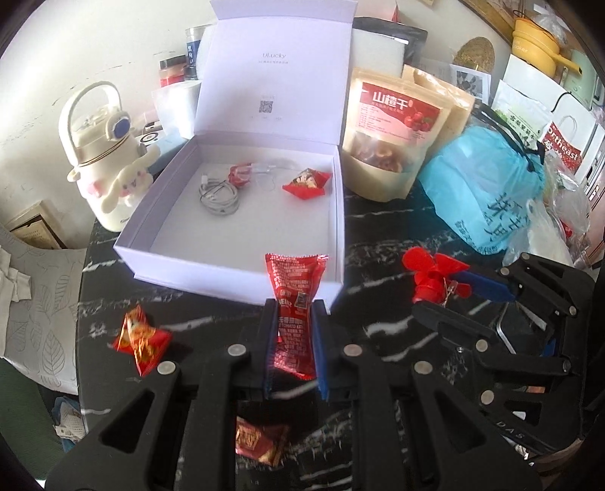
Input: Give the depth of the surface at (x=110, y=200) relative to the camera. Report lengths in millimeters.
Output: 188 mm.
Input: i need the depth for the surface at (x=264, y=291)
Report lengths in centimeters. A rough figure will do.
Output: 20 cm.
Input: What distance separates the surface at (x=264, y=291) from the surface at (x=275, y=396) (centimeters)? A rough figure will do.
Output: 10 cm.
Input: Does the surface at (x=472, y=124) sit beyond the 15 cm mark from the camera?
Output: Yes.
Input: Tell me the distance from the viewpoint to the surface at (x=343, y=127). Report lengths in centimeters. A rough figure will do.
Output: 30 cm.
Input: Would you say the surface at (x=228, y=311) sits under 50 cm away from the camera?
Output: Yes.
